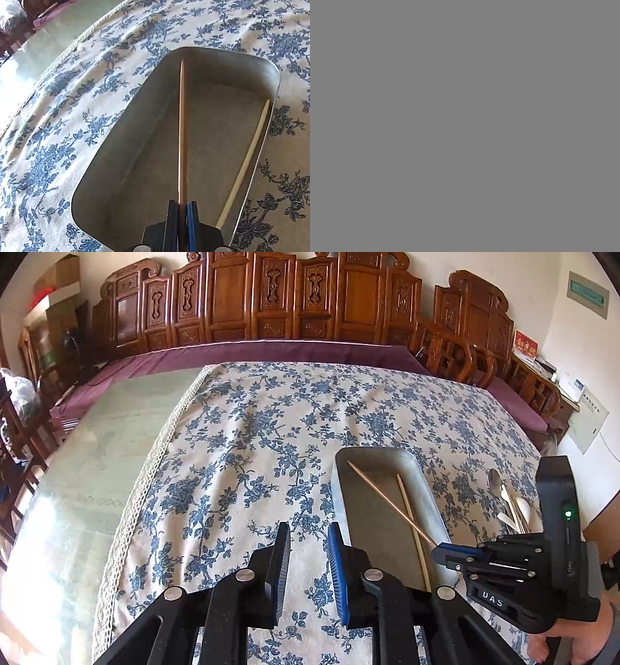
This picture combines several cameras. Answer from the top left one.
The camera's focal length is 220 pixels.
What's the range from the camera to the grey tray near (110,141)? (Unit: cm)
about 19.0 cm
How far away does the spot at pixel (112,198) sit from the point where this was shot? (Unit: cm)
about 20.3 cm
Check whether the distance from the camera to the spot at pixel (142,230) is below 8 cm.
no
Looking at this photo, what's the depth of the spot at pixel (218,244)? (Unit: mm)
about 81 mm
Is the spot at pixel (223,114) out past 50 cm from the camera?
no
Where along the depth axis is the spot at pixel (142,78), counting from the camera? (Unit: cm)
about 30.8 cm
